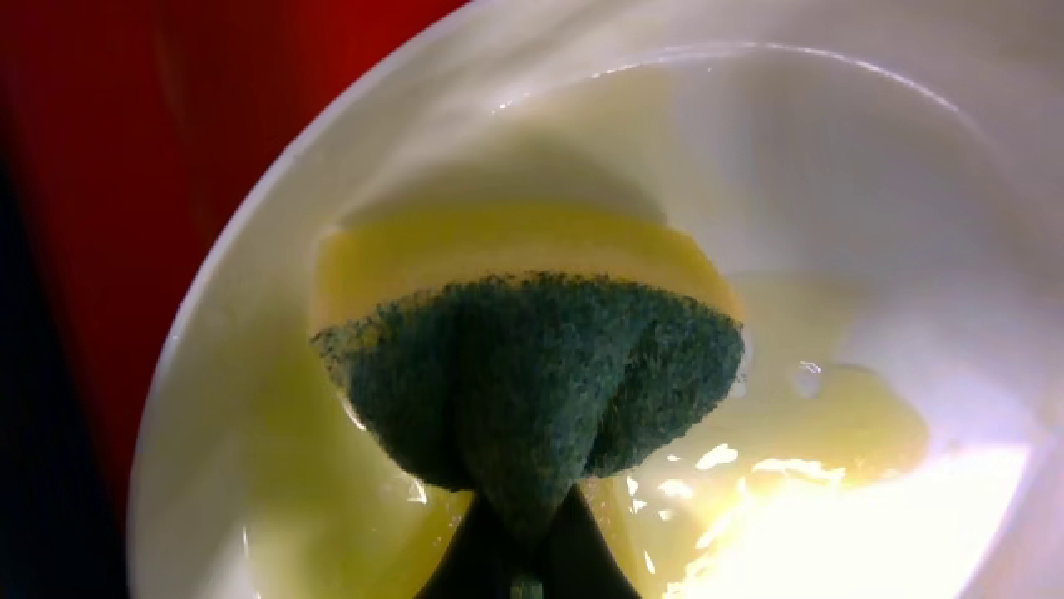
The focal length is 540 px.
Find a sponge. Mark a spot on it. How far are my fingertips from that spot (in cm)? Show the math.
Where the fingertips would meet: pixel (528, 491), depth ≈ 9.5 cm
Sponge: pixel (526, 341), depth ≈ 6.9 cm
Forward = object depth − fingertip depth = 6.9 − 9.5 = -2.6 cm
Right of the fingertips ≈ 0.0 cm
Down from the fingertips ≈ -2.8 cm
Total distance = √(forward² + right² + down²) = √((-2.6)² + 0.0² + (-2.8)²) = 3.8 cm
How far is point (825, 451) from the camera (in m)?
0.105
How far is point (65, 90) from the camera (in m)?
0.074
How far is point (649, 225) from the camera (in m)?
0.089
